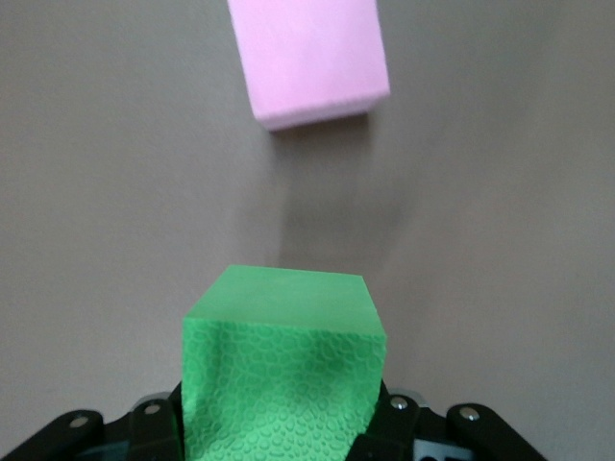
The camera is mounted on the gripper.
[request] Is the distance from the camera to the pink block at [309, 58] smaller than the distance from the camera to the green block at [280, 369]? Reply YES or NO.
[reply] NO
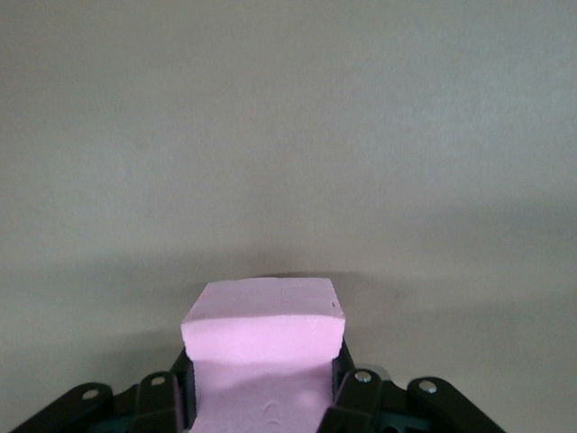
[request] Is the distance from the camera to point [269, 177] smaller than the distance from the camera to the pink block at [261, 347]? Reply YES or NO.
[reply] NO
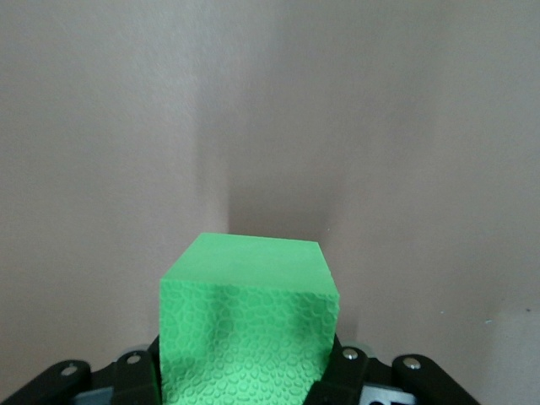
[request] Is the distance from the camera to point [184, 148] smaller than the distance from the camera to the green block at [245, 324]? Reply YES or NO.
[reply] NO
